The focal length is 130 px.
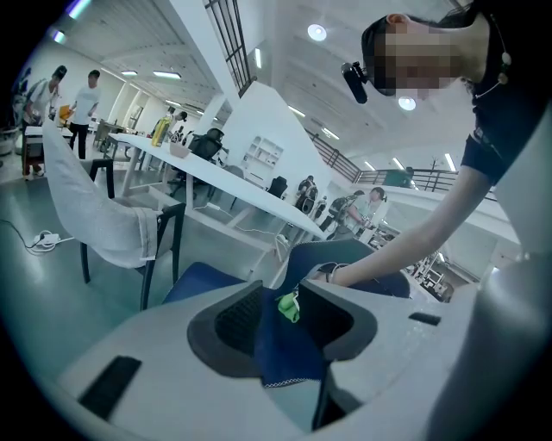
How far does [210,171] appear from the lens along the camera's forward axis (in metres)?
0.572

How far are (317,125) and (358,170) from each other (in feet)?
8.540

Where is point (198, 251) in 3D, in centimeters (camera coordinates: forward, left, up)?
(103.3, 70.0, -29.8)

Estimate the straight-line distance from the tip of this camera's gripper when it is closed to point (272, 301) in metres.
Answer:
0.455

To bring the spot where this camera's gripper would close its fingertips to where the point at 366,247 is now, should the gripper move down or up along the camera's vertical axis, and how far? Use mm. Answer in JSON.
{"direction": "down", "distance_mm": 43}

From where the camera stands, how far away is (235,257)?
1.232 m

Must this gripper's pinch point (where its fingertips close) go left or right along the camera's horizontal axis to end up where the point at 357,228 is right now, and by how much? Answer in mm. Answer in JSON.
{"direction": "right", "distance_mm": 1127}

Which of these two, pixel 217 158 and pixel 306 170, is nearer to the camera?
pixel 217 158

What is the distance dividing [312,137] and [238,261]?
520.7cm

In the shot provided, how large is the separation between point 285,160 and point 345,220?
99.88 inches

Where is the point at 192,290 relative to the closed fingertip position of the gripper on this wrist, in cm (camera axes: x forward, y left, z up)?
(22.5, 27.5, -17.7)

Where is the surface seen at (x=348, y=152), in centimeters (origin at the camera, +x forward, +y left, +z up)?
(505.3, -317.0, 290.1)

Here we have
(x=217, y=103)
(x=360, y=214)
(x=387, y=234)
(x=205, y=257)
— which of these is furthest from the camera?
(x=387, y=234)

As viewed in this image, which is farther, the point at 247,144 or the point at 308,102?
the point at 308,102

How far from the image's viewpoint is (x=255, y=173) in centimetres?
353.0

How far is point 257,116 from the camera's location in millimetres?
3065

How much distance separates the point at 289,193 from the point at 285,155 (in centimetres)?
110.5

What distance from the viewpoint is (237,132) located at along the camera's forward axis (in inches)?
123.56

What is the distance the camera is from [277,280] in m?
0.688

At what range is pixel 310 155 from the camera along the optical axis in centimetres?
359.2

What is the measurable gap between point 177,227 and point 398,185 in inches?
189.64

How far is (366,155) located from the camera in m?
4.545

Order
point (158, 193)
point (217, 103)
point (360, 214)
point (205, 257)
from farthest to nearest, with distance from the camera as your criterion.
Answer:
point (217, 103), point (360, 214), point (205, 257), point (158, 193)

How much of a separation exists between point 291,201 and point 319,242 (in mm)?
3368

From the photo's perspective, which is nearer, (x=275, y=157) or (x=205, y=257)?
(x=205, y=257)

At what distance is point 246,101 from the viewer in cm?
290.2

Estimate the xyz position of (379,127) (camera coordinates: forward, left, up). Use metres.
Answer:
(3.688, -3.942, 3.543)
